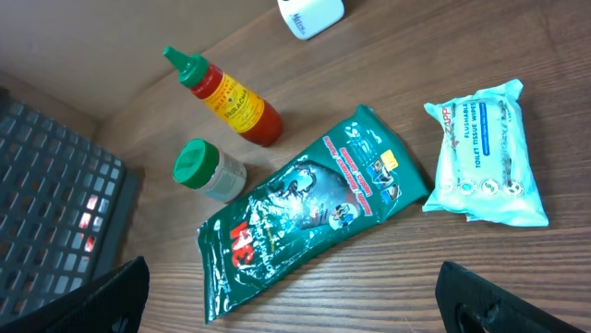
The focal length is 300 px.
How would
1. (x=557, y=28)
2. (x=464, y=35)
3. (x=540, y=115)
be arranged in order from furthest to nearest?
(x=464, y=35) > (x=557, y=28) > (x=540, y=115)

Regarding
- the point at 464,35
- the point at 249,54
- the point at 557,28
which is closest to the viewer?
the point at 557,28

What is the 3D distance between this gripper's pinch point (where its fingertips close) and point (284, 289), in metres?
0.254

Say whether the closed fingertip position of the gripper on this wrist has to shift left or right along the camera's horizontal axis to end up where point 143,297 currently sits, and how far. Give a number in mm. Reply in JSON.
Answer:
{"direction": "left", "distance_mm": 46}

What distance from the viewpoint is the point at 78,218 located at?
1.719ft

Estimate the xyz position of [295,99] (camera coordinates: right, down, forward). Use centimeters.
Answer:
(0.4, -10.0, 45.3)

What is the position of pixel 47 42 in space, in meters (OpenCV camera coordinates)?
(-0.601, -0.303, 0.728)

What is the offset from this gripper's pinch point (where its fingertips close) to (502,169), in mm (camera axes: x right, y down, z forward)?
(161, -32, 132)

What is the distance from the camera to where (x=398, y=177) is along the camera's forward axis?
28.9 cm

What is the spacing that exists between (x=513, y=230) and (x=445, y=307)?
7.59 inches

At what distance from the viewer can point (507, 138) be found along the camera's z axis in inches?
9.25

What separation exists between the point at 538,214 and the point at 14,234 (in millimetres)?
637

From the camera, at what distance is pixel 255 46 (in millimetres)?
591

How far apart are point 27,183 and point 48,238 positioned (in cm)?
9.3

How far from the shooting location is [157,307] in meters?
0.435

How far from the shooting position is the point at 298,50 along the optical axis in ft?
1.645

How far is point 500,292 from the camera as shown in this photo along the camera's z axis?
7.0cm

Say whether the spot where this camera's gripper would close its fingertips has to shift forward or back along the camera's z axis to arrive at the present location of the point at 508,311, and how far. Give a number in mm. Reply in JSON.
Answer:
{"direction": "back", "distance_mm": 30}

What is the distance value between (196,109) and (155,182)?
17.0 centimetres

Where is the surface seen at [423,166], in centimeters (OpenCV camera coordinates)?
(13.0, 0.0, 29.6)

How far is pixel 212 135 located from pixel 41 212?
298mm

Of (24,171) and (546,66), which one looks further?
(24,171)

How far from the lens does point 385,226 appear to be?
293mm

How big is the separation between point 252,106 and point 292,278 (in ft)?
0.708

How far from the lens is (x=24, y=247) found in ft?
1.473

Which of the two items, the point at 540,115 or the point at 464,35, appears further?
the point at 464,35

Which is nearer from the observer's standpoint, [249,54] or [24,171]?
[24,171]
